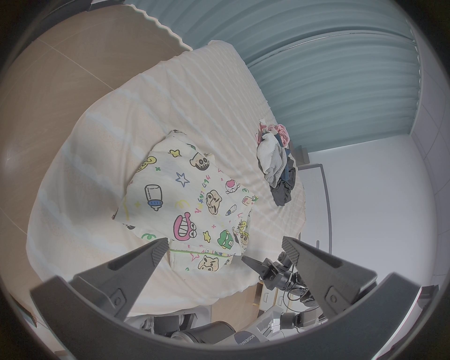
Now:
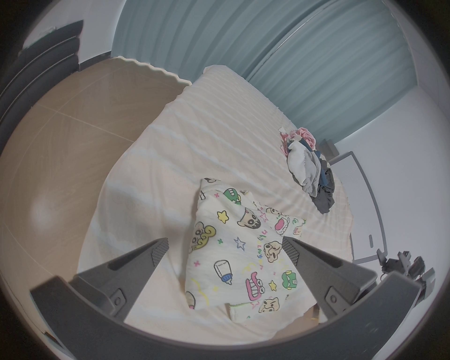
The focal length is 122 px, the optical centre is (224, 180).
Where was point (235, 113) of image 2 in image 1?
[223, 89]
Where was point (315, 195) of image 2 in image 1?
[274, 186]
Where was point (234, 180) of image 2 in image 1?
[202, 143]
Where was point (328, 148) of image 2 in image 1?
[301, 154]
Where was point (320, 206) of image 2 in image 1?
[277, 198]
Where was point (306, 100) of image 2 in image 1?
[296, 104]
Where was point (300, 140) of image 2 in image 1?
[275, 135]
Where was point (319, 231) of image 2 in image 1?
[270, 218]
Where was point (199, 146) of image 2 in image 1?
[179, 104]
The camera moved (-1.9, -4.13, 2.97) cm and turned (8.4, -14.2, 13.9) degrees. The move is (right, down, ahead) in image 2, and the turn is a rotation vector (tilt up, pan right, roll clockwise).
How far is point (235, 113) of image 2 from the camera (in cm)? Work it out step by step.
In image 1: (223, 89)
Lens distortion: too large to triangulate
Estimated depth ≈ 45.2 cm
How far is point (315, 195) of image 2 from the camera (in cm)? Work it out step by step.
In image 1: (274, 186)
Lens distortion: too large to triangulate
Estimated depth ≈ 52.0 cm
